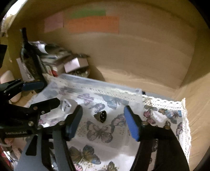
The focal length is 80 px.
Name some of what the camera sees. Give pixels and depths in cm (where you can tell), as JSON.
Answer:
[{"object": "dark round multi-pin connector", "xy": [101, 116], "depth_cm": 20.0}, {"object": "bin", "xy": [100, 82], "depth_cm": 22.8}, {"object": "dark bottle", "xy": [31, 60]}, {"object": "lace-edged cloth", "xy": [170, 114]}]

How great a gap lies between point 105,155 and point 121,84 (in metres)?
0.28

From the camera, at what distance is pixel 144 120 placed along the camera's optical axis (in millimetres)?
203

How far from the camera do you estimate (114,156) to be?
134 mm

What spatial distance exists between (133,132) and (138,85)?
280mm

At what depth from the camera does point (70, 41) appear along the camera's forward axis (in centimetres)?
29.2

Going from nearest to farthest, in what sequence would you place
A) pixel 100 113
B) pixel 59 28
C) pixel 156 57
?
pixel 100 113
pixel 156 57
pixel 59 28

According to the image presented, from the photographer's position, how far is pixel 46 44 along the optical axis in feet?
0.69

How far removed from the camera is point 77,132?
0.582 ft

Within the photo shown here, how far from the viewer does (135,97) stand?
26.7 cm

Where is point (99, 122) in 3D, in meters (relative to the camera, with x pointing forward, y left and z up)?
(0.205, 0.010, -0.094)

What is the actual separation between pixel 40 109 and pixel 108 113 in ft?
0.59

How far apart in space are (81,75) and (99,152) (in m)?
0.25

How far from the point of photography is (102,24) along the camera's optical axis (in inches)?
8.58

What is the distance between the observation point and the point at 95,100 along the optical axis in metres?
0.26

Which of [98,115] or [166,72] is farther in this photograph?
[166,72]

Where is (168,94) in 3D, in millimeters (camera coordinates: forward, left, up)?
(287, -307, -31)

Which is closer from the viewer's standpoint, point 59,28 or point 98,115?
point 98,115
